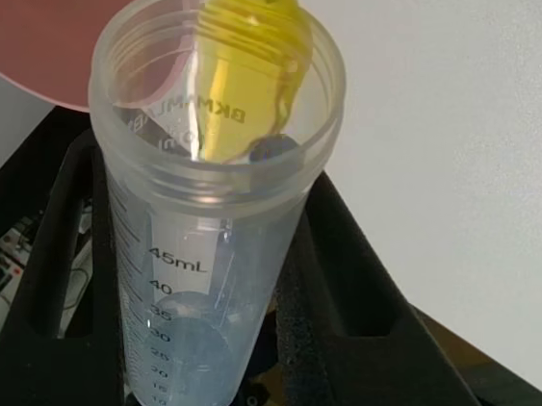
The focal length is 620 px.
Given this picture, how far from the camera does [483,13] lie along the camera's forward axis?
0.224 meters

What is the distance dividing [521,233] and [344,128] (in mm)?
89

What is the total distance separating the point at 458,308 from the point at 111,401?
1.080 feet

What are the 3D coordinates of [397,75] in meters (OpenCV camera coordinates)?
(0.048, -0.051, 0.262)

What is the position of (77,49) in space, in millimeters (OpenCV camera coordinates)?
(-79, -63, 242)

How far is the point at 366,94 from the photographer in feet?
0.912

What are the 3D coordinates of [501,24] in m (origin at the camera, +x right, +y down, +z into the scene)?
(0.075, -0.060, 0.225)

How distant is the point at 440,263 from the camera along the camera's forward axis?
34.9cm

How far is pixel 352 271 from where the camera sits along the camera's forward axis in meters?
0.095

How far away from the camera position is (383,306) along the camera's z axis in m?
0.088

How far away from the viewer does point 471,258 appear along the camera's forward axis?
1.095 feet

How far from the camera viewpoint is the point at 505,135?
263 millimetres

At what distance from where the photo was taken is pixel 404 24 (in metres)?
0.240

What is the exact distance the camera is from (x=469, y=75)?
24.7 centimetres
